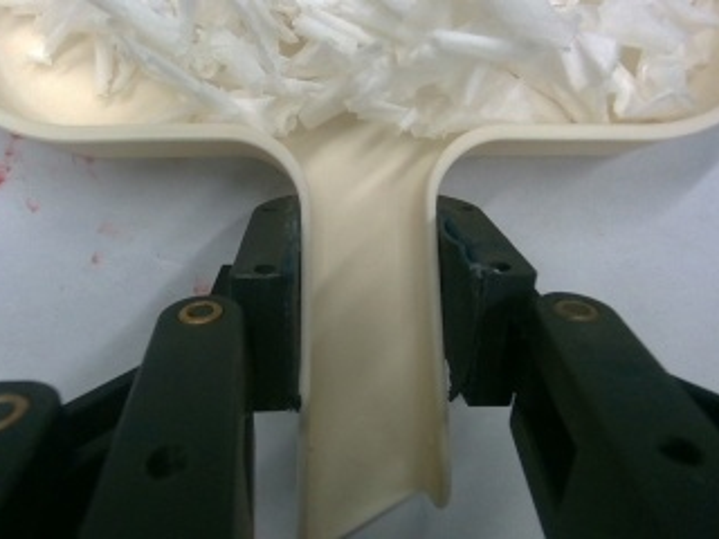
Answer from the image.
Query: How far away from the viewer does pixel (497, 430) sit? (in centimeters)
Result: 10.7 centimeters from the camera.
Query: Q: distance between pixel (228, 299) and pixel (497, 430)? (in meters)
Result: About 0.071 meters apart.
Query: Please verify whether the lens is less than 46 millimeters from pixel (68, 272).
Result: No
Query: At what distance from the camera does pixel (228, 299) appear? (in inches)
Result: About 2.6 inches.
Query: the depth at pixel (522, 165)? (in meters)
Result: About 0.114 meters from the camera.
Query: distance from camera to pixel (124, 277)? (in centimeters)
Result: That's 10.5 centimeters.
